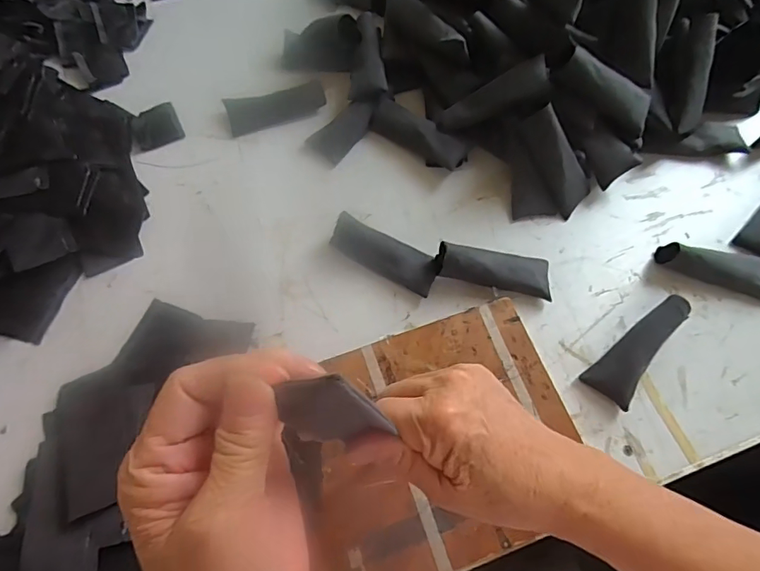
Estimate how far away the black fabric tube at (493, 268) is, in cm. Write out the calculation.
Opposite edges: (436, 255), (549, 281)
Real size ≈ 10.3 cm
Size in pixels = √((549 − 436)² + (281 − 255)²) = 116 px
Focal length ≈ 470 px
Distance = focal length × real size / size in pixels = 470 × 10.3 / 116 = 41.7 cm
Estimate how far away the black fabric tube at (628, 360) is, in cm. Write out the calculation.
Opposite edges: (676, 294), (604, 396)
Real size ≈ 10.4 cm
Size in pixels = √((676 − 604)² + (396 − 294)²) = 125 px
Distance = focal length × real size / size in pixels = 470 × 10.4 / 125 = 39.1 cm
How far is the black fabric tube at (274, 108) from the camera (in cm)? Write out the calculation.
Opposite edges: (228, 118), (324, 91)
Real size ≈ 10.9 cm
Size in pixels = √((324 − 228)² + (118 − 91)²) = 100 px
Distance = focal length × real size / size in pixels = 470 × 10.9 / 100 = 51.2 cm
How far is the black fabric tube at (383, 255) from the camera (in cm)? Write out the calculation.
Opposite edges: (334, 229), (434, 280)
Real size ≈ 10.3 cm
Size in pixels = √((434 − 334)² + (280 − 229)²) = 112 px
Distance = focal length × real size / size in pixels = 470 × 10.3 / 112 = 43.2 cm
